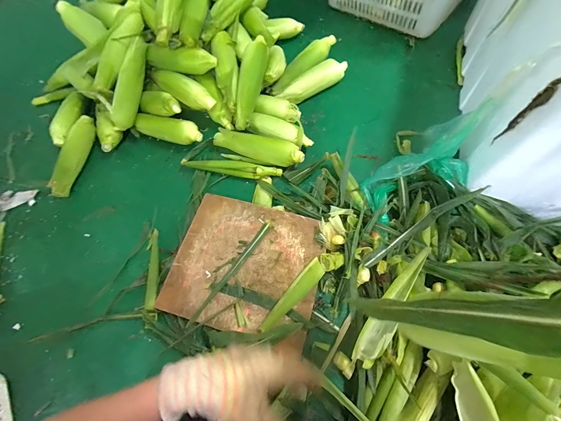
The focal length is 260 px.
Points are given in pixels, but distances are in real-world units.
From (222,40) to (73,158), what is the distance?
19.04 inches

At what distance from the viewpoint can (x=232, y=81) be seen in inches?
24.92

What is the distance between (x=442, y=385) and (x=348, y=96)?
2.142 ft

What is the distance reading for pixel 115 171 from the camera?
2.205 feet

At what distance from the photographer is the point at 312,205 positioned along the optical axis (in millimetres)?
574

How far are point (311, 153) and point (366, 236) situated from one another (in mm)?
258

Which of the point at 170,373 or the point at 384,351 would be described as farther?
the point at 384,351

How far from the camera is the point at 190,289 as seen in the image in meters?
0.509

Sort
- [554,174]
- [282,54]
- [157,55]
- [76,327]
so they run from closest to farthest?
[554,174] → [76,327] → [157,55] → [282,54]

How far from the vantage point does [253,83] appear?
0.632 metres

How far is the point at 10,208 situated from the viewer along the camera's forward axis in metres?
0.648

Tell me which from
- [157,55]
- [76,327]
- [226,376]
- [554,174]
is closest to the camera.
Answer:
[226,376]

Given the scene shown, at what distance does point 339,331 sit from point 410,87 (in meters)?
0.635

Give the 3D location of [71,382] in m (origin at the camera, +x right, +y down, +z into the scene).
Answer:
(-0.406, 0.334, 0.496)

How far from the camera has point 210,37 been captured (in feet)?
2.173

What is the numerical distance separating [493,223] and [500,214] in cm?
2.3

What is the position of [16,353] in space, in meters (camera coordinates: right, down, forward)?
(-0.529, 0.286, 0.512)

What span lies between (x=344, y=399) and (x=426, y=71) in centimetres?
79.5

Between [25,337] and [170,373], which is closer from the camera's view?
[170,373]

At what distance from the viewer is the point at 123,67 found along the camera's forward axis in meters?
0.623

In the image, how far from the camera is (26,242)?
60.9 centimetres

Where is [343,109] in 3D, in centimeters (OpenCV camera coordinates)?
(16.8, -26.6, 67.8)

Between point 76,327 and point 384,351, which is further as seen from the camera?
point 76,327
